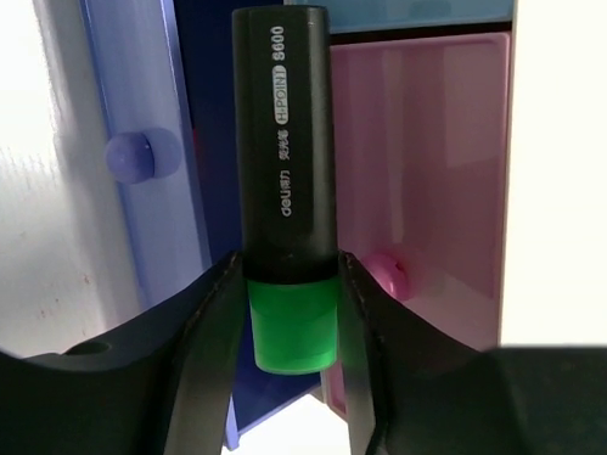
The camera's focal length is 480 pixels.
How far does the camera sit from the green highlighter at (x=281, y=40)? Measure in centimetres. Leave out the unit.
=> 12.4
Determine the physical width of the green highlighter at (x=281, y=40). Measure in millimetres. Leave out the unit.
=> 26
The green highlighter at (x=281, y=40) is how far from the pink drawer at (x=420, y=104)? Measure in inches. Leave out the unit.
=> 1.6
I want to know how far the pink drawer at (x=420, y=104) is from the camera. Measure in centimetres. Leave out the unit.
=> 12.3
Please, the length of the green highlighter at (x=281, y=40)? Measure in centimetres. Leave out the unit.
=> 10.3
